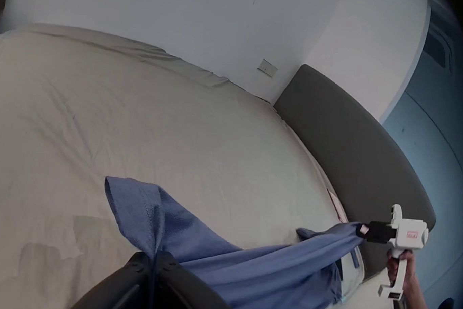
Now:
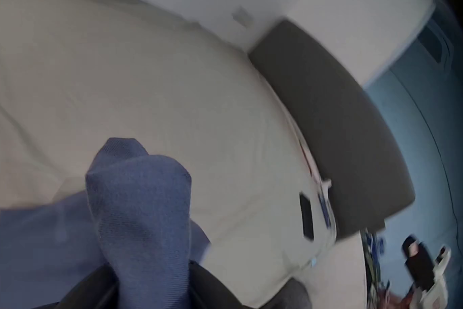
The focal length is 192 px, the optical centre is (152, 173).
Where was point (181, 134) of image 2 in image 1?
[231, 192]
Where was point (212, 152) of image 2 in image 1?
[255, 207]
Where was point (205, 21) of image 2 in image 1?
[233, 76]
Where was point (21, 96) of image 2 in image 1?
[101, 155]
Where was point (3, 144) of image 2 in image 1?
[93, 197]
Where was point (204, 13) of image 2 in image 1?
[233, 68]
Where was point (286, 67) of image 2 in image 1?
[309, 115]
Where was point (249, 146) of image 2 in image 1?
[283, 198]
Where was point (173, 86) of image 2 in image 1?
[219, 148]
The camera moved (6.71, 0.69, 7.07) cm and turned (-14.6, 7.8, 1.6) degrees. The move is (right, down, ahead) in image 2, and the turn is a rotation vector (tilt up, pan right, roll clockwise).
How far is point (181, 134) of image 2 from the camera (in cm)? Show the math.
Same point in image 1: (231, 192)
Lens distortion: too large to triangulate
Depth: about 36.8 cm
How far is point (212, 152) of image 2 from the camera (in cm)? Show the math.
Same point in image 1: (255, 207)
Lens distortion: too large to triangulate
Depth: about 38.7 cm
